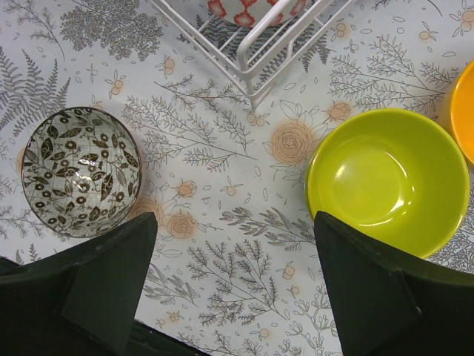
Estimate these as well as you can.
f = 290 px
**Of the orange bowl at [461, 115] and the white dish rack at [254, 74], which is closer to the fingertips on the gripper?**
The white dish rack.

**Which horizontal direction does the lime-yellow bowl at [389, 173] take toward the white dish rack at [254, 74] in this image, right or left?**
Left.

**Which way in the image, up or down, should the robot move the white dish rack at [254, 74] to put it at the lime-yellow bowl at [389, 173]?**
Down.

